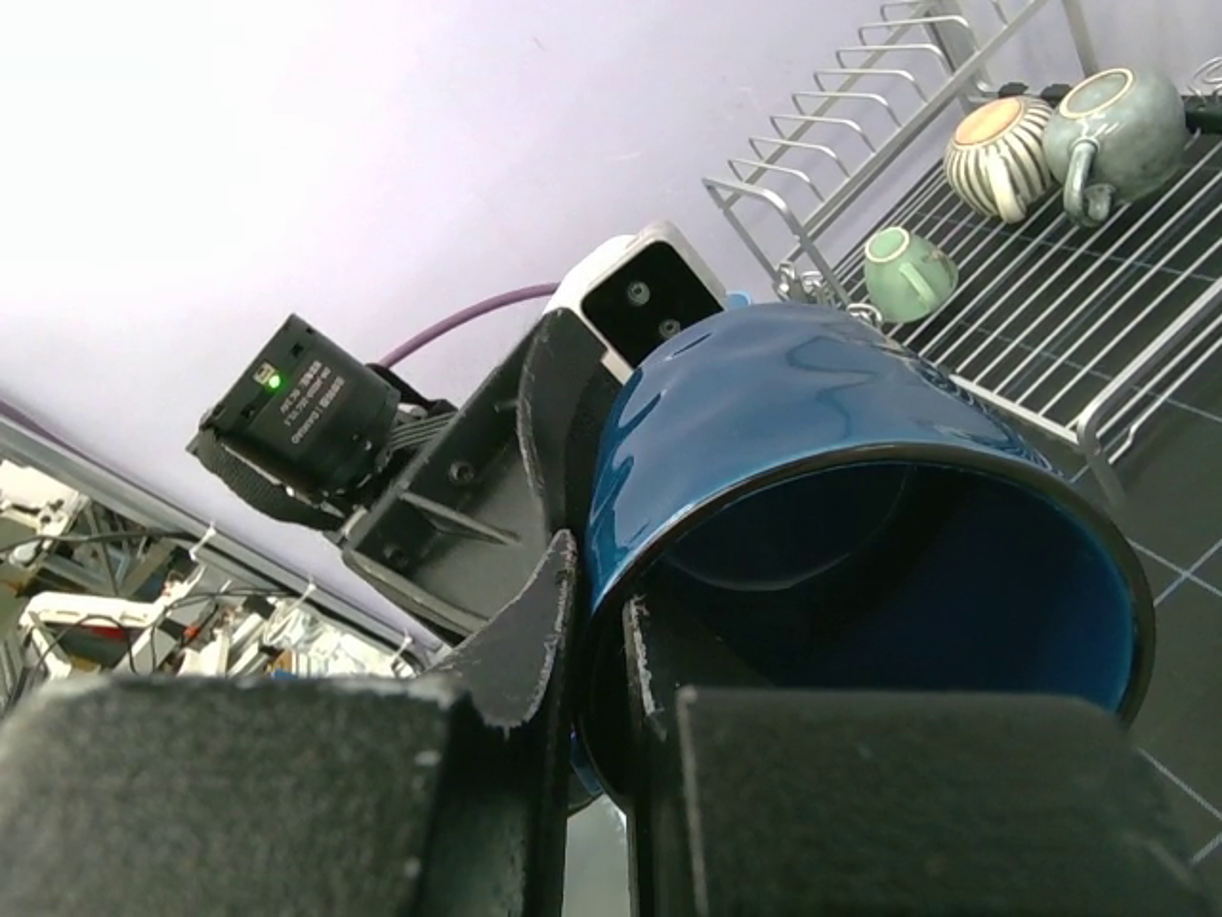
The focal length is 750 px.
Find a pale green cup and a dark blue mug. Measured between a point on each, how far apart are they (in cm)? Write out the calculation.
Pale green cup: pixel (909, 276), depth ≈ 67.9 cm
Dark blue mug: pixel (860, 526), depth ≈ 18.4 cm
Difference across the image ≈ 27.8 cm
Depth difference = 67.9 - 18.4 = 49.5 cm
Straight-line distance = √(difference across the image² + depth difference²) = √(27.8² + 49.5²) = 56.8 cm
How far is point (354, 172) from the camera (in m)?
0.739
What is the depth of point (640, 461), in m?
0.128
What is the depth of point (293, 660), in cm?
120.9
